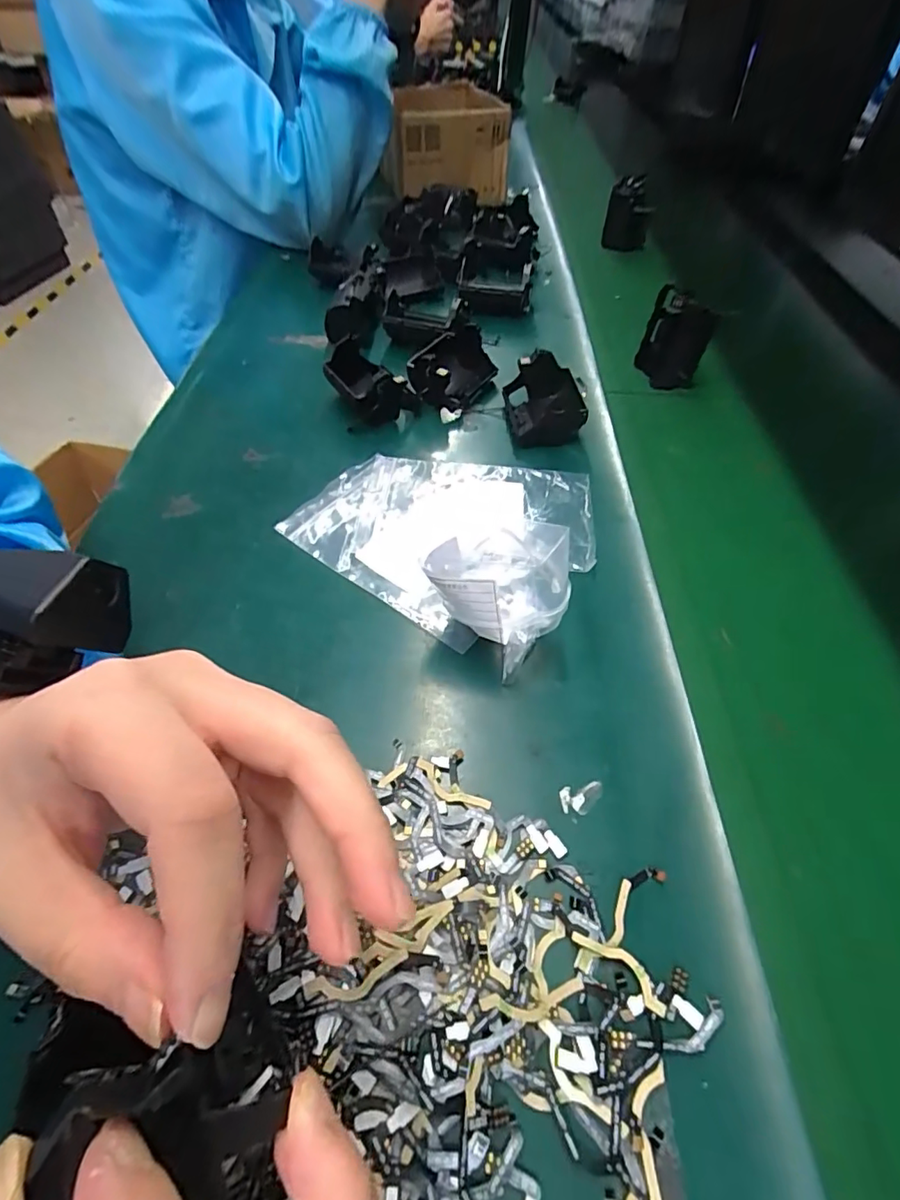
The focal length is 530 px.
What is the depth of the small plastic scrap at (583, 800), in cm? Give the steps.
Edges: (558, 794), (601, 794)
Actual size ≈ 1.9 cm
Size in pixels = 601 - 558 = 43 px
Distance from the camera = focal length · actual size / size in pixels = 530 · 1.9 / 43 = 23.4 cm
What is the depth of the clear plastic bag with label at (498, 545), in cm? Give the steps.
Edges: (333, 479), (556, 628)
Actual size ≈ 16.5 cm
Size in pixels = √((556 - 333)² + (628 - 479)²) = 268 px
Distance from the camera = focal length · actual size / size in pixels = 530 · 16.5 / 268 = 32.6 cm
